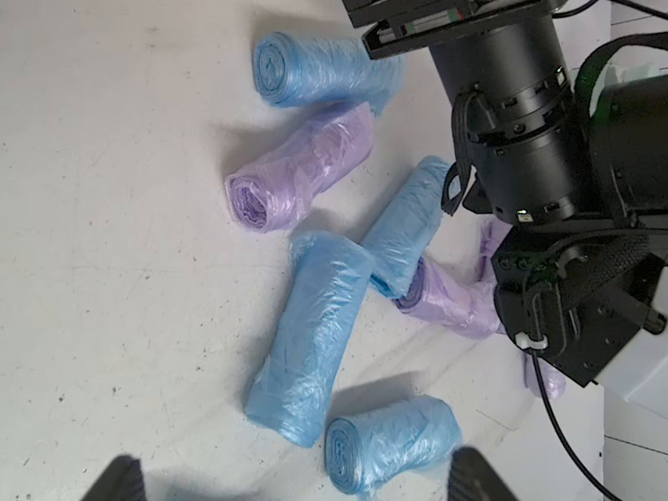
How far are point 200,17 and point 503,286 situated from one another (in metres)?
0.210

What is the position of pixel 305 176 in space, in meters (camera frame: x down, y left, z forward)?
(-0.039, 0.017, 0.289)

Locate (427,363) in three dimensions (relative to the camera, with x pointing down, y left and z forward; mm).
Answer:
(82, -73, 454)

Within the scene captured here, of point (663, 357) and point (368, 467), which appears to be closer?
point (663, 357)

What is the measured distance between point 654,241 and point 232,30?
23.3 centimetres

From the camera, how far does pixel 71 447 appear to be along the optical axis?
236 mm

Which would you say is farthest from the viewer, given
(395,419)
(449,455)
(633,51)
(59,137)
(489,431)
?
(489,431)

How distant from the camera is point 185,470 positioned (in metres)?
0.283

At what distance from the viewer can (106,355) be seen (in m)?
0.244

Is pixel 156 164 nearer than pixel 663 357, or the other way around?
pixel 156 164

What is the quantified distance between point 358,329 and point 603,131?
0.202 m

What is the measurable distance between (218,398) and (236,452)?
0.033 m

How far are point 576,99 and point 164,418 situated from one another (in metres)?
0.249

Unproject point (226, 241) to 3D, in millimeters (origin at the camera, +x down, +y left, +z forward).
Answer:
(-6, 60, 292)

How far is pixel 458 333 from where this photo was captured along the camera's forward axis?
1.495 ft

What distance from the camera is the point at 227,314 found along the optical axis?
0.971 ft

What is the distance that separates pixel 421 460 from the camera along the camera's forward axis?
0.386 meters

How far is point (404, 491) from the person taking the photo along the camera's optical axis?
43.6 centimetres

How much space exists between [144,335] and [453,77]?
19.0cm

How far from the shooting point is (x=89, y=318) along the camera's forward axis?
0.777 feet

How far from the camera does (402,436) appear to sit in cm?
37.2

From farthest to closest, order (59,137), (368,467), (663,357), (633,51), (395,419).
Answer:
(395,419) → (368,467) → (663,357) → (633,51) → (59,137)

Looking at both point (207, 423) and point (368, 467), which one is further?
point (368, 467)
